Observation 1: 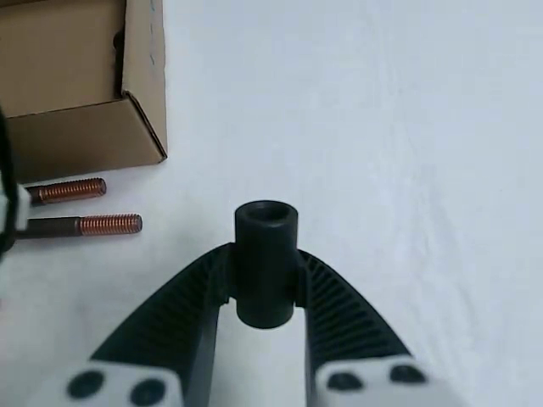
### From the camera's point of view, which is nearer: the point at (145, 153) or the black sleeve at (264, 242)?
The black sleeve at (264, 242)

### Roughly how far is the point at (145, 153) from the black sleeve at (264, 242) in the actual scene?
~4.2 inches

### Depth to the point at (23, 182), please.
~8.2 inches

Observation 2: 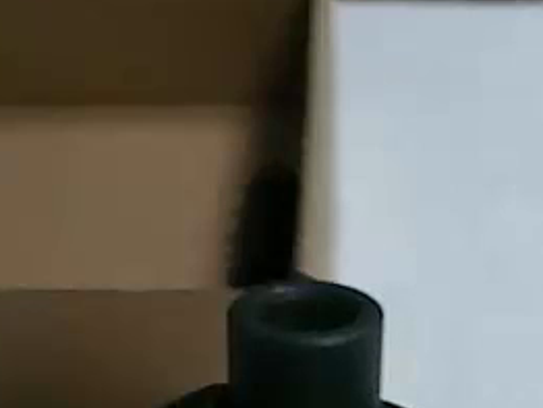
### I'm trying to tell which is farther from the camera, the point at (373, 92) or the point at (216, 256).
The point at (373, 92)

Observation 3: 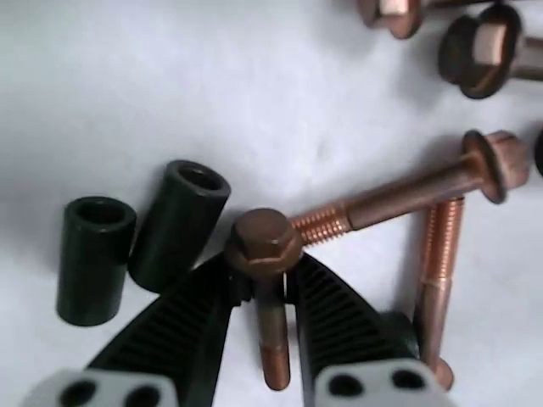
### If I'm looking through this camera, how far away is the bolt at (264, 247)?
~4.0 inches

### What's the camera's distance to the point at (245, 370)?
~5.7 inches

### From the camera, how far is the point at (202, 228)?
~4.0 inches

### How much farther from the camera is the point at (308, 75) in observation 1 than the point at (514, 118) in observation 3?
4.6 inches

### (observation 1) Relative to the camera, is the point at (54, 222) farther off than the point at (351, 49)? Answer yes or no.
No

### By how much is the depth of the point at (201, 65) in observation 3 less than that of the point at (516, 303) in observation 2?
6.1 inches

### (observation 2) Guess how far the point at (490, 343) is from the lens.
~9.3 inches

